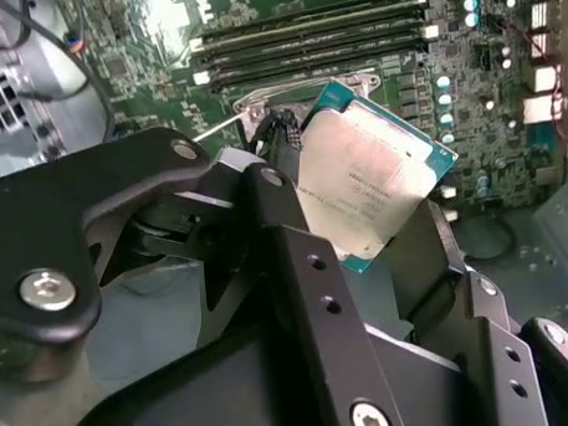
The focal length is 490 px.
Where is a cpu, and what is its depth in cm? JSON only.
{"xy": [367, 181], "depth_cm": 15.3}
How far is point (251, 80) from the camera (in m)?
0.333
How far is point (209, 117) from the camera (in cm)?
35.1
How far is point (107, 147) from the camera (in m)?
0.096
